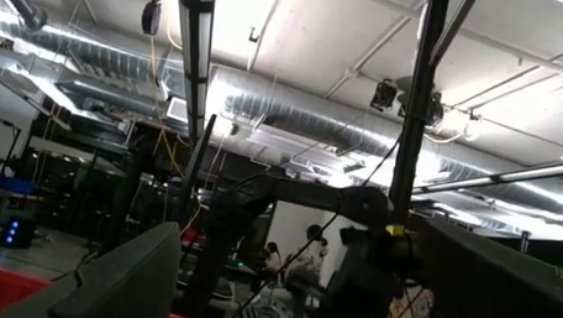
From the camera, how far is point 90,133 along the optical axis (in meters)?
5.717

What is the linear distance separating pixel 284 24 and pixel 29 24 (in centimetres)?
258.5

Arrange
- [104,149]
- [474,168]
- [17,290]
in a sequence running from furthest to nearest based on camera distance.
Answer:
1. [104,149]
2. [474,168]
3. [17,290]

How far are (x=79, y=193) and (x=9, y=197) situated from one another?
0.890 metres

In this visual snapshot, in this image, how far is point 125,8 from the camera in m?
3.759

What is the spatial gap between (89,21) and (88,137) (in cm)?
213.8

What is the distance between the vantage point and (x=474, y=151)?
4655mm

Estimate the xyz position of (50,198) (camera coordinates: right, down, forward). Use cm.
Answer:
(-322.1, 54.9, 536.2)

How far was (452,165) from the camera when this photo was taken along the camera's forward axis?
15.086 feet

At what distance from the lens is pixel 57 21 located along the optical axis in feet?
13.016

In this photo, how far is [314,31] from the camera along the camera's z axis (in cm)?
344.5

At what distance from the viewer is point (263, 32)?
11.885 ft

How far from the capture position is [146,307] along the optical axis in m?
0.082

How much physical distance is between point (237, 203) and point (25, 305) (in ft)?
2.066

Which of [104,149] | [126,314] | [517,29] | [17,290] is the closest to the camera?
[126,314]

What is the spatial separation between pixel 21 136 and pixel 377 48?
4.664 meters

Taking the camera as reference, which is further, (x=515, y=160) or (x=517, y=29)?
(x=515, y=160)

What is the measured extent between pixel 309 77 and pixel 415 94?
3398 mm

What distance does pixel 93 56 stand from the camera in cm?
414.5

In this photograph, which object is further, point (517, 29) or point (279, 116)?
point (279, 116)

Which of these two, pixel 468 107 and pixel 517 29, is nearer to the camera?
pixel 517 29

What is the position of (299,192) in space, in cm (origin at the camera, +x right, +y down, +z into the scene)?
(2.8, 5.4, 65.5)

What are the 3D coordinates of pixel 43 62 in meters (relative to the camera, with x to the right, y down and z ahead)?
(-2.923, -1.186, 4.741)
